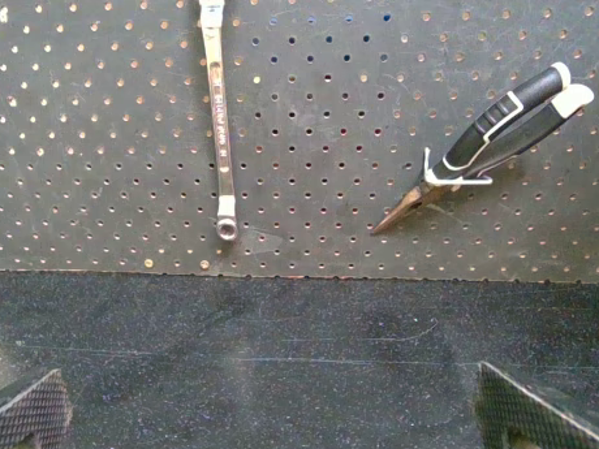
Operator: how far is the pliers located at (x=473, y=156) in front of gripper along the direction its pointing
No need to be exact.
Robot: 22 centimeters.
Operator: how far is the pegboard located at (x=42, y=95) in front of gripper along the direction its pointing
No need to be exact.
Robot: 26 centimeters.
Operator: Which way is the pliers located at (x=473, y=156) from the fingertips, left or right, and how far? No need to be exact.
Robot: Right by 13 centimeters.
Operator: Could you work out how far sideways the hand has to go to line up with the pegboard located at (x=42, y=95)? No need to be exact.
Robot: Left by 19 centimeters.
